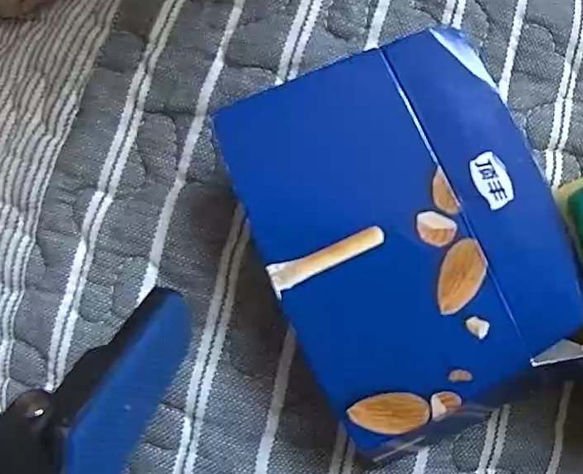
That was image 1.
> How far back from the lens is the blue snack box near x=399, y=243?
0.110 metres
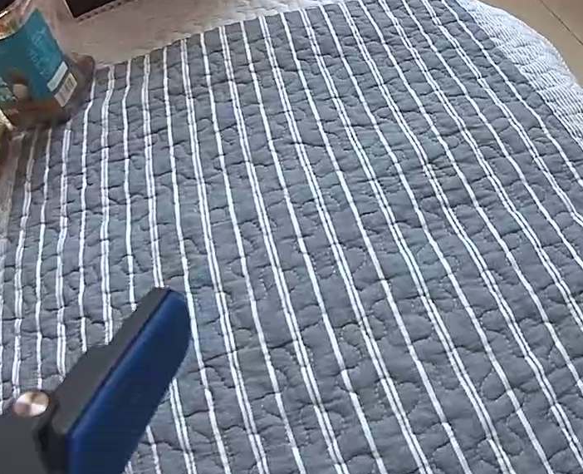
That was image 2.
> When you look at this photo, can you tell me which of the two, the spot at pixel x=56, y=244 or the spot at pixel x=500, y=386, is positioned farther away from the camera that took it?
the spot at pixel x=56, y=244
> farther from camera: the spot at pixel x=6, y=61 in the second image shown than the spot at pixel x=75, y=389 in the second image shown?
yes
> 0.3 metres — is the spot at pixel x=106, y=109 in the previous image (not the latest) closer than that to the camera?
yes
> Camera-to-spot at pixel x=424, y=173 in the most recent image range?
0.372 metres
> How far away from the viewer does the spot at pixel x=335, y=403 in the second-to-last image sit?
0.111 metres
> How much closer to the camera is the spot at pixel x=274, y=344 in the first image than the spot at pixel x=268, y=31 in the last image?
0.343 metres
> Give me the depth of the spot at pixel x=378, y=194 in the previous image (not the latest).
0.112 metres
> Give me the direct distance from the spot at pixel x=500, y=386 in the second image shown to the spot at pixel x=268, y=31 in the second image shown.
0.388 metres
